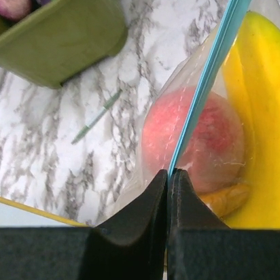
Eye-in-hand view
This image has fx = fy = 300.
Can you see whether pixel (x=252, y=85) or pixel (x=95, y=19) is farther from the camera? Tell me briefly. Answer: Farther: pixel (x=95, y=19)
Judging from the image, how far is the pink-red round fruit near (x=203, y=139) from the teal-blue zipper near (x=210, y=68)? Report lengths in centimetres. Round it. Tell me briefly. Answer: I get 4 centimetres.
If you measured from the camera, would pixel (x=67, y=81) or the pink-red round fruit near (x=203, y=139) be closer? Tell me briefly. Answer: The nearer one is the pink-red round fruit near (x=203, y=139).
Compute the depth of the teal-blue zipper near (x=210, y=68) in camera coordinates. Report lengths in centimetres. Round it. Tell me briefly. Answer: I'd estimate 15 centimetres.
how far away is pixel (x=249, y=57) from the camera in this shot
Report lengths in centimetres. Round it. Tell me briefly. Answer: About 17 centimetres.
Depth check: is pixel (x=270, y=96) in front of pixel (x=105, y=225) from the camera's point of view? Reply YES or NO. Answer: NO.
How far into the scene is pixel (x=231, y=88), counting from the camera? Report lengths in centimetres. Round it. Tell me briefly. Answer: Close to 18 centimetres.
